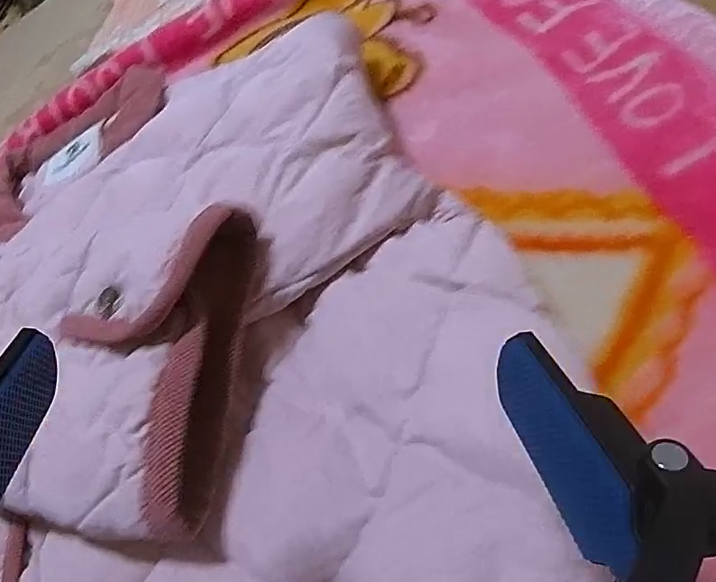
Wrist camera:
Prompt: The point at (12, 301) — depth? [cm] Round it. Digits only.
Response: 26

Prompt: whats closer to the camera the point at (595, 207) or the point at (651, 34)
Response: point at (595, 207)

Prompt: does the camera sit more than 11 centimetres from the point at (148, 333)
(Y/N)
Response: Y

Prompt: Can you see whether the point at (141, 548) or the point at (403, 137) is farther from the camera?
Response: point at (403, 137)

